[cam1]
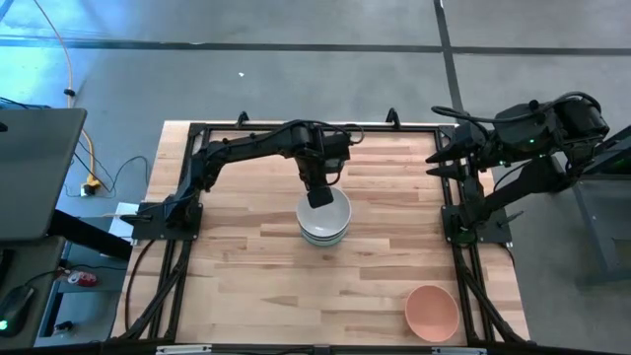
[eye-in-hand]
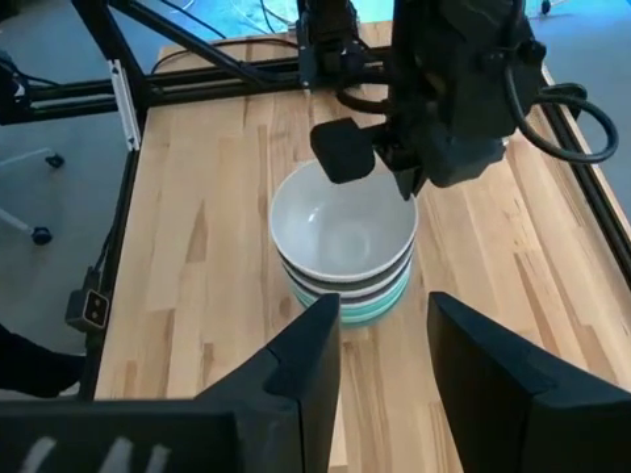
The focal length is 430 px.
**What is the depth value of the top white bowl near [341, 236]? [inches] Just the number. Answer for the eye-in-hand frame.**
20.1

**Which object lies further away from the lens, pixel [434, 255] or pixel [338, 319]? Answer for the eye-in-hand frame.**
pixel [434, 255]

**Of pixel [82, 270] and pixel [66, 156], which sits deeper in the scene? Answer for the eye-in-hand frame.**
pixel [66, 156]

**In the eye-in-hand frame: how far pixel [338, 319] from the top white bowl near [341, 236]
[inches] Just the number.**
16.3

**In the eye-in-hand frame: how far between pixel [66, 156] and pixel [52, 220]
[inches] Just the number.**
13.6

